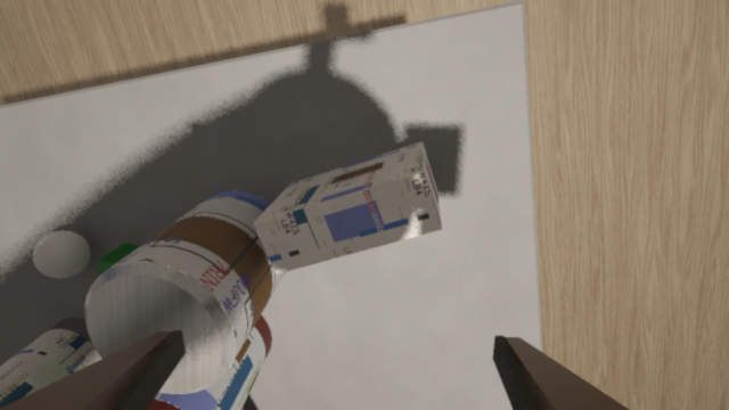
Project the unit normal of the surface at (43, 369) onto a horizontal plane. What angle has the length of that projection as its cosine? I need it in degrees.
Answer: 0°
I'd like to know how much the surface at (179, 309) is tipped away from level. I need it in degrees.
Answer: 0°
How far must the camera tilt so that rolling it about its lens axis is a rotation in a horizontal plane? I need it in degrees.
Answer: 21°
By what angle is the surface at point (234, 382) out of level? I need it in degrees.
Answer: 90°
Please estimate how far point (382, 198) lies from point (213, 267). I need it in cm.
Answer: 9 centimeters
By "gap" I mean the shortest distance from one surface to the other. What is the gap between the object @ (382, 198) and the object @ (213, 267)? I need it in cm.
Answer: 1 centimeter
